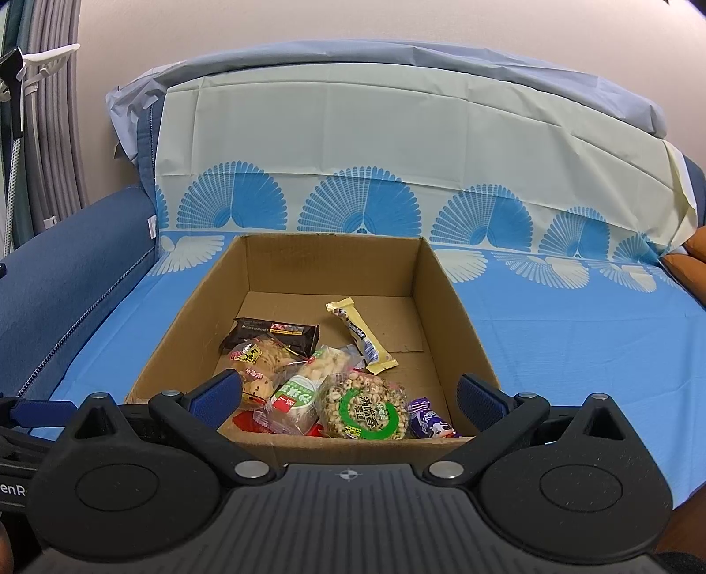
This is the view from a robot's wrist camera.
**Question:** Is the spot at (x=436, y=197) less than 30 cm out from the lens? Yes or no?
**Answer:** No.

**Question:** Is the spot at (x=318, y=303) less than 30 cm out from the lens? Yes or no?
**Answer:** No.

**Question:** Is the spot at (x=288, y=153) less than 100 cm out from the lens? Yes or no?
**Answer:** Yes.

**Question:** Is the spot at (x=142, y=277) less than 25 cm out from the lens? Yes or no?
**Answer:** No.

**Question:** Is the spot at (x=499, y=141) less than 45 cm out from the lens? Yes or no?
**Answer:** No.

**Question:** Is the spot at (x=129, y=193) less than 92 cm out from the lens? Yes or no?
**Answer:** Yes.

